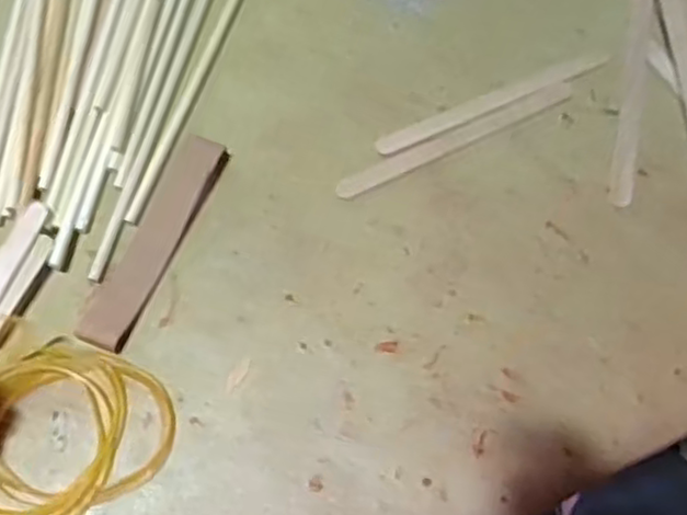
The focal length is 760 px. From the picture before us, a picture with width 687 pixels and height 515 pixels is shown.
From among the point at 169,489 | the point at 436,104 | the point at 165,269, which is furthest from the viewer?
the point at 436,104

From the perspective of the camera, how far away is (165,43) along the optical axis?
0.37 meters

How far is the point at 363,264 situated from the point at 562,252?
0.284 feet

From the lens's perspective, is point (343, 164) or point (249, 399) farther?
point (343, 164)

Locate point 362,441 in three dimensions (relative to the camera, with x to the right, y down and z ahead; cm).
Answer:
(0.7, 7.2, 29.6)

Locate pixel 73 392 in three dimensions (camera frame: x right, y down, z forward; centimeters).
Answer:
(-10.8, 5.4, 30.2)

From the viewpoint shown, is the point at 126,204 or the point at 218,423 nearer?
the point at 218,423

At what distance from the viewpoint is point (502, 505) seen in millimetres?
285

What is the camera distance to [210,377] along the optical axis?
0.31m

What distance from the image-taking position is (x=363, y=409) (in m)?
0.30

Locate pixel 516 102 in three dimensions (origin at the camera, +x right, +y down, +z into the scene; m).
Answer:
(0.082, -0.074, 0.358)

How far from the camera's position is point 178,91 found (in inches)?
14.09

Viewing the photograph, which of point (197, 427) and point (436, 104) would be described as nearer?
point (197, 427)

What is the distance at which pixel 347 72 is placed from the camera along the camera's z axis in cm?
36.4

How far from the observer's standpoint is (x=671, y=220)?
331 millimetres

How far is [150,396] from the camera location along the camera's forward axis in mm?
302

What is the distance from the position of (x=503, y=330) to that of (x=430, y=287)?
1.38 inches

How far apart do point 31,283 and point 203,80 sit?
12.4cm

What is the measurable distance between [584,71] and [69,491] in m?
0.29

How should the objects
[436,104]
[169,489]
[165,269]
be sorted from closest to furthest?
[169,489] < [165,269] < [436,104]

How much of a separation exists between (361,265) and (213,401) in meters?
0.08

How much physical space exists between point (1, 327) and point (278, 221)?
0.12 metres

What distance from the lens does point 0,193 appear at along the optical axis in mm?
332
